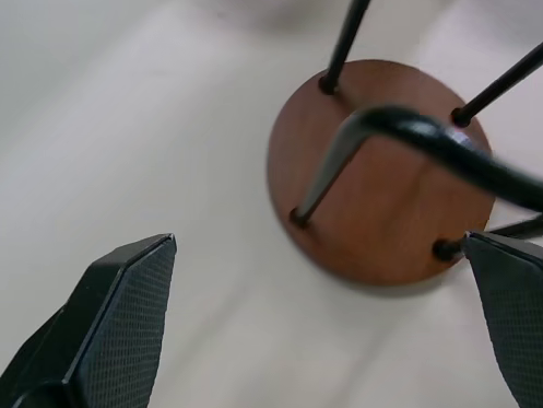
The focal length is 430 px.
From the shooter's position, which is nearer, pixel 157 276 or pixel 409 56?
pixel 157 276

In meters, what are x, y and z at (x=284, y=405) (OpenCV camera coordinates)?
(0.005, 0.080, 0.170)

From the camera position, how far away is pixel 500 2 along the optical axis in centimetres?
22.8

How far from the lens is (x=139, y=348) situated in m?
0.077

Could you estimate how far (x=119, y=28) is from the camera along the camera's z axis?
20.8 centimetres

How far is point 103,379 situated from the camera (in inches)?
2.49

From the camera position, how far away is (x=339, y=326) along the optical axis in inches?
7.15

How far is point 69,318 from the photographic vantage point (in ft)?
0.215

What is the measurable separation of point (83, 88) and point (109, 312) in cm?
16.3

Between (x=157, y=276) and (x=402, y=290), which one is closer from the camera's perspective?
(x=157, y=276)

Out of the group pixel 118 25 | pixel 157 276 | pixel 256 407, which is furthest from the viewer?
pixel 118 25

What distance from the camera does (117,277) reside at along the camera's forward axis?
73mm

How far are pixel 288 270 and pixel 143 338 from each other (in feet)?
0.365

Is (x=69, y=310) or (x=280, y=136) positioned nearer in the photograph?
(x=69, y=310)

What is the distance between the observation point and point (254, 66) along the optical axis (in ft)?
0.684

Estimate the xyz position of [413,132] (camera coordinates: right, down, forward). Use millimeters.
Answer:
(29, -14, 86)

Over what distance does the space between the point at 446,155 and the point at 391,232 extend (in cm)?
10.6

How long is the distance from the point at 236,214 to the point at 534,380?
133 mm

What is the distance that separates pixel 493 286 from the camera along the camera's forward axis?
0.089 meters

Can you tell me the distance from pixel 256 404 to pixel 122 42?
0.571 ft

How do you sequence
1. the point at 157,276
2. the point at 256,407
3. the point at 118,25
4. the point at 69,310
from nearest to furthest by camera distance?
the point at 69,310, the point at 157,276, the point at 256,407, the point at 118,25

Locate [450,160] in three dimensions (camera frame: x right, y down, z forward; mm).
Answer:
(36, -9, 87)

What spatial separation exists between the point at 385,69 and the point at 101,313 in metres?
0.184
